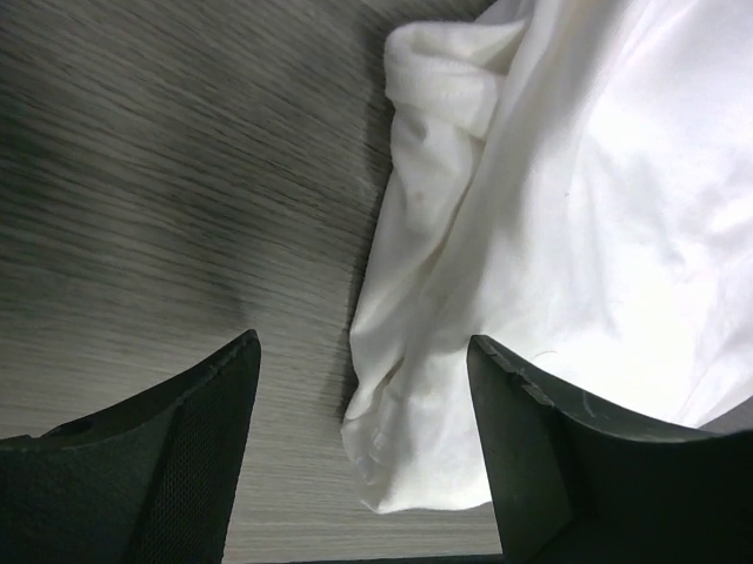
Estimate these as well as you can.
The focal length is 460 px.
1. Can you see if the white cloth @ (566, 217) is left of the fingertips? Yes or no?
no
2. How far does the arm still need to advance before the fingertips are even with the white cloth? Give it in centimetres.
2.5 centimetres
